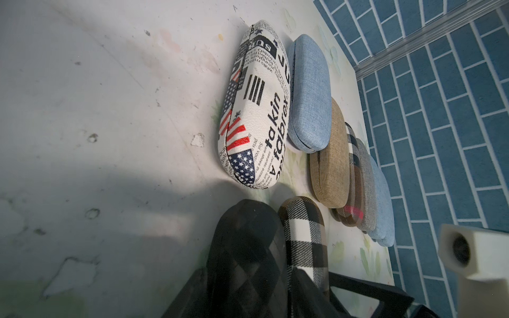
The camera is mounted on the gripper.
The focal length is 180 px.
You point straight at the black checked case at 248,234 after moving 0.000 m to the left and 0.011 m up.
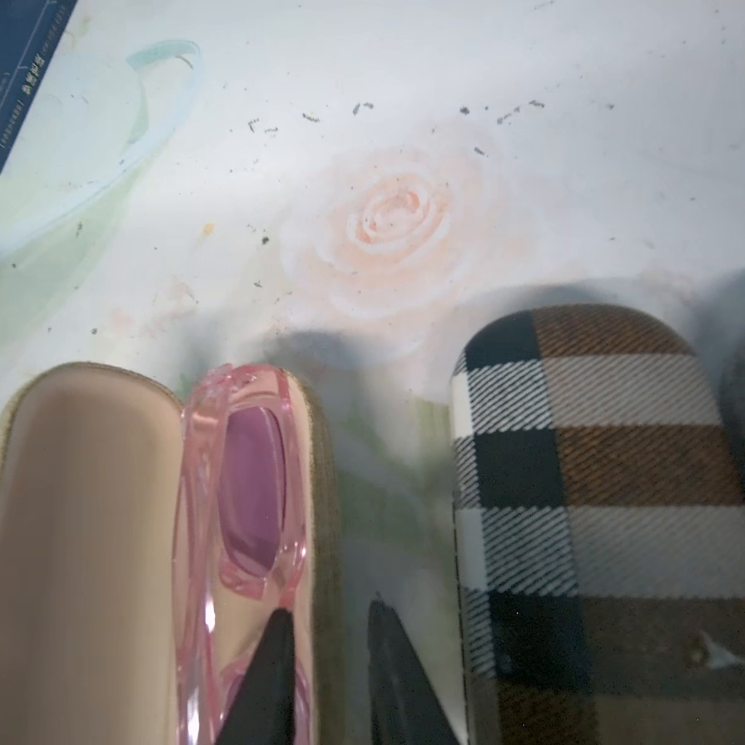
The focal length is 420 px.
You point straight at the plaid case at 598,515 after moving 0.059 m to the right and 0.023 m up.
